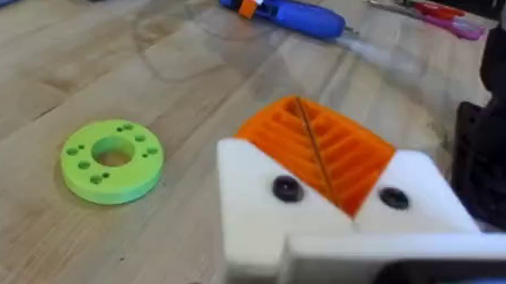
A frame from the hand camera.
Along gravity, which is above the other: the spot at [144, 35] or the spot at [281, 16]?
The spot at [281, 16]
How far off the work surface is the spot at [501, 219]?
Roughly 16 mm
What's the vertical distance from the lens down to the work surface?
Roughly 282 mm
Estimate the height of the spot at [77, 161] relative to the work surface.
Roughly 20 mm
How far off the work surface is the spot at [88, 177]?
Roughly 20 mm
